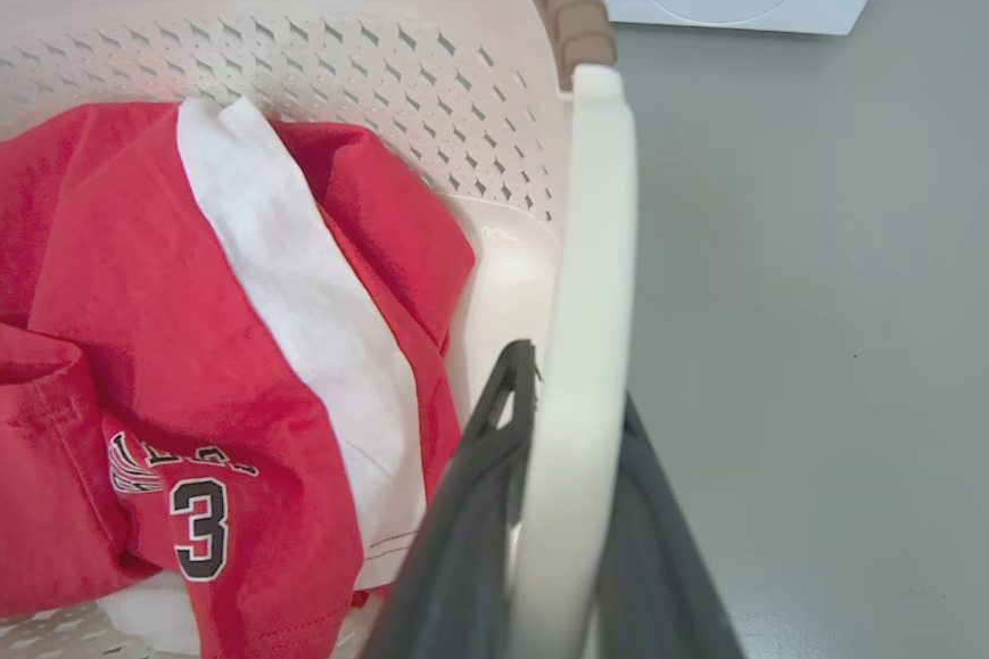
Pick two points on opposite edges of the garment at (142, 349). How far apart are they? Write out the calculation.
Real span ≈ 16.1 cm
Endpoints: (88, 599), (197, 102)
Apparent span = √((197 − 88)² + (599 − 102)²) = 509 px
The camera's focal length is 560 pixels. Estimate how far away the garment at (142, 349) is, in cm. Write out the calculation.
Depth = focal length × real span / apparent span = 560 × 16.1 / 509 = 17.7 cm
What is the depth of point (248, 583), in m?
0.16
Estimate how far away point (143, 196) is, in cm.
16.9
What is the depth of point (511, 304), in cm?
20.3
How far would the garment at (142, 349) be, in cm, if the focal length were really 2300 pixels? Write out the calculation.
Depth = focal length × real span / apparent span = 2300 × 16.1 / 509 = 72.8 cm
